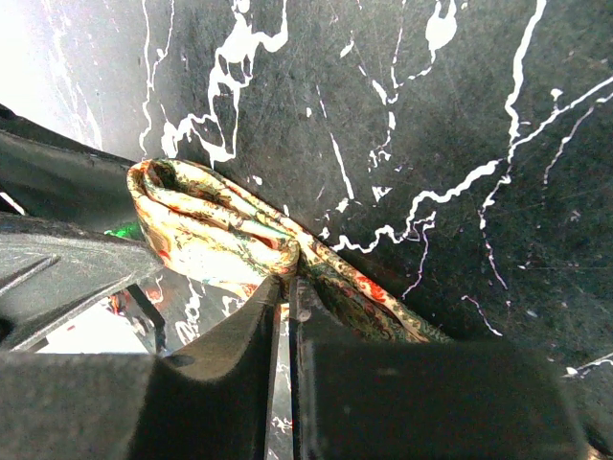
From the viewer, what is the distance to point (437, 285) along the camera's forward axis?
0.110m

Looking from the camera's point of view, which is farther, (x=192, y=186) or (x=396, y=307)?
(x=192, y=186)

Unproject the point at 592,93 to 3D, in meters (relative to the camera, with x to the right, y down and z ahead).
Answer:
(0.047, -0.022, 0.068)

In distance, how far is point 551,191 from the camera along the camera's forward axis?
0.261 ft

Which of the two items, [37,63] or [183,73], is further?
[37,63]

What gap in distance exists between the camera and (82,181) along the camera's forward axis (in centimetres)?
17.9

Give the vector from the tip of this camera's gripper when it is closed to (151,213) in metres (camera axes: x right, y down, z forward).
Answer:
(-0.048, -0.025, 0.002)

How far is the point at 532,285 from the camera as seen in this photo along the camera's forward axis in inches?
3.59

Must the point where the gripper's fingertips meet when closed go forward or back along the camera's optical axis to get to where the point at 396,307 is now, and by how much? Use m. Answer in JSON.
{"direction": "back", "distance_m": 0.030}

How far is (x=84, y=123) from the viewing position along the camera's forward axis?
0.246 meters

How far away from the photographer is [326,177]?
0.122 meters

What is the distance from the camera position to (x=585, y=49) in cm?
6.6

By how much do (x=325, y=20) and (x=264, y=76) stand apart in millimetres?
29

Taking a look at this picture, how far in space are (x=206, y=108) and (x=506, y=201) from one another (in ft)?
0.350

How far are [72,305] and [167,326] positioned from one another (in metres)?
0.178

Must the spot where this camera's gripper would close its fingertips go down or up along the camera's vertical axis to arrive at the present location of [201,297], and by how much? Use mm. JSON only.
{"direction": "down", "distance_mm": 20}

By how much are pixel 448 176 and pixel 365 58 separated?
0.108 feet

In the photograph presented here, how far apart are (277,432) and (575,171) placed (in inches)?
9.32

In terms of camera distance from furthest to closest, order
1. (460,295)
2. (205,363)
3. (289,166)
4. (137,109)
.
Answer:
1. (137,109)
2. (289,166)
3. (460,295)
4. (205,363)

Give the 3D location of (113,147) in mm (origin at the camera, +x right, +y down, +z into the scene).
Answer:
(-108, -46, 231)

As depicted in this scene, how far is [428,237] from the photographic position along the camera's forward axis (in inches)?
4.14

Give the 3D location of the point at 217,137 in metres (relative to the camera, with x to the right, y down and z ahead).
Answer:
(-0.033, -0.034, 0.153)

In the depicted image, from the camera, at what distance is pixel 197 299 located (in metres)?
0.248

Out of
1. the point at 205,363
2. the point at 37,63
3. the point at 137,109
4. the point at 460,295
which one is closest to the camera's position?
the point at 205,363

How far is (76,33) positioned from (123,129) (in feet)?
0.158

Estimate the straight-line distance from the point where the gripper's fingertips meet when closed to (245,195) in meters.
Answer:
0.035

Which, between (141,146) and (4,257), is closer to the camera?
(4,257)
